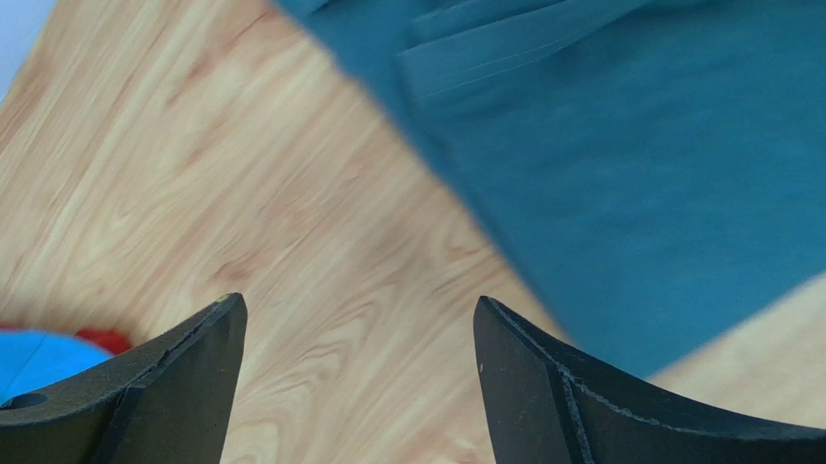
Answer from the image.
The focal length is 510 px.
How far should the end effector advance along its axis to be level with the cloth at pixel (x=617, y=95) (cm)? 12.4cm
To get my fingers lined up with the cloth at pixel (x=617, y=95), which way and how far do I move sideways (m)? Right by 0.118m
